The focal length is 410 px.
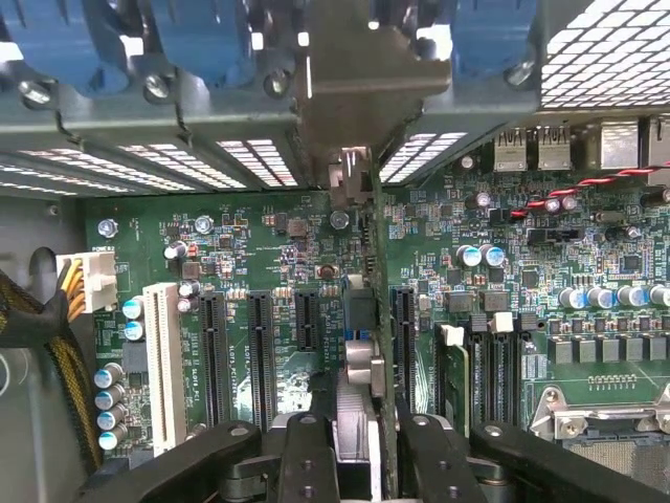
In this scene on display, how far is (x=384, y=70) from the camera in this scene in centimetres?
6.4

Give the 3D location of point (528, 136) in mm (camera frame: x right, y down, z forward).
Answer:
(79, -49, 166)

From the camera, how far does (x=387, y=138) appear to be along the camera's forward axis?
94 millimetres

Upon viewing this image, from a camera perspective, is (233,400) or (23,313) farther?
(233,400)

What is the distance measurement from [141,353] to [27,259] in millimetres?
57

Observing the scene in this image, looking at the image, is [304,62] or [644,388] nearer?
[304,62]

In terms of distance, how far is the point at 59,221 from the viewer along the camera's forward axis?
6.70 inches

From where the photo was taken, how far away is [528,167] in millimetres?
167

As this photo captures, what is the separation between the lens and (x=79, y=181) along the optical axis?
0.429ft

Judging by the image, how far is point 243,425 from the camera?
108 millimetres

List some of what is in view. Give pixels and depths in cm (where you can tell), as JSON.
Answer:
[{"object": "gpu", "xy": [379, 315]}, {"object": "green motherboard", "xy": [263, 241], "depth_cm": 17.9}]

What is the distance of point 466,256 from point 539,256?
0.04 m

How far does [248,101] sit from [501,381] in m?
0.16

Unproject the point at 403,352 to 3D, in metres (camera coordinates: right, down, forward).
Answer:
(0.030, 0.041, 0.176)

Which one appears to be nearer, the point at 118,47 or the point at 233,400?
the point at 118,47

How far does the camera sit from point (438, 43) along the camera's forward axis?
65 millimetres

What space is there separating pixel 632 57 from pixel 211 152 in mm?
105

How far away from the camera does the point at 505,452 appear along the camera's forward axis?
0.10 m
